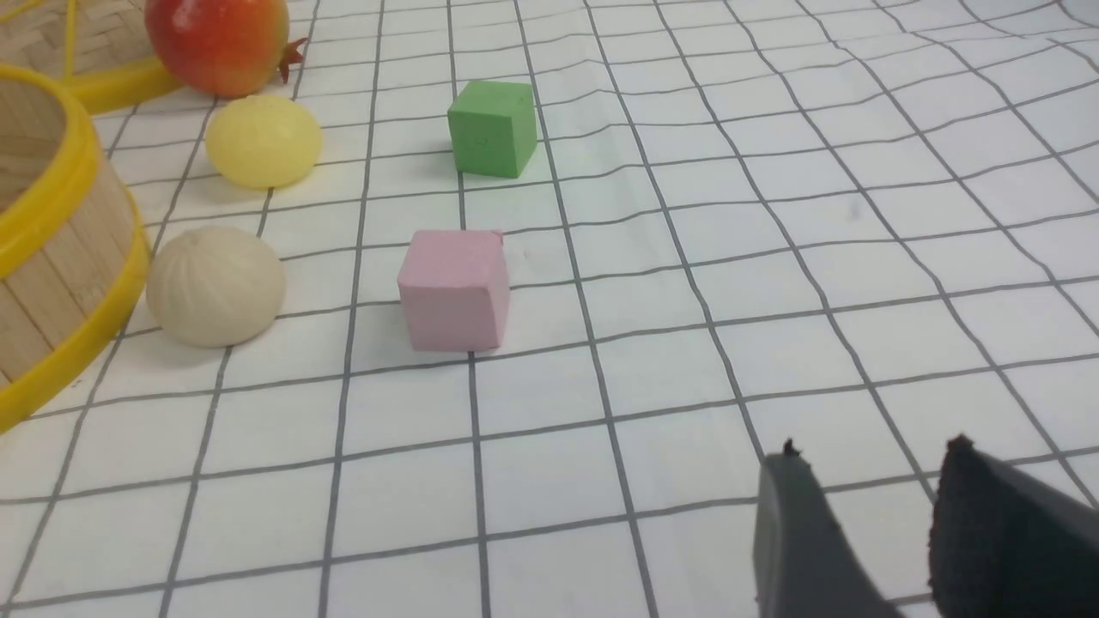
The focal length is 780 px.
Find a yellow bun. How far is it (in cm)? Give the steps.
Position in the image: (264, 130)
Endpoints: (264, 95), (264, 189)
Apparent size = 189 - 95 = 94 px
Actual size: about 4.6 cm
Distance from the camera = focal length * actual size / apparent size = 780 * 4.6 / 94 = 38.2 cm
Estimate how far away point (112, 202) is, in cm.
32.9
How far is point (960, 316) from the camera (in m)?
0.296
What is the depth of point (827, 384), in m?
0.277
